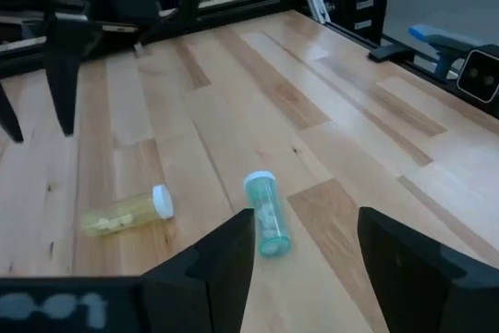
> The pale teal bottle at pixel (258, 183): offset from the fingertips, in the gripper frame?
left: 2.9 cm, down: 3.3 cm, forward: 11.6 cm
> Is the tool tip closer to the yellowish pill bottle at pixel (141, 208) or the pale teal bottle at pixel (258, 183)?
the pale teal bottle
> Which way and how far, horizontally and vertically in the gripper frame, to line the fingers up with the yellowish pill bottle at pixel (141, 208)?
left: 12.0 cm, down: 5.2 cm
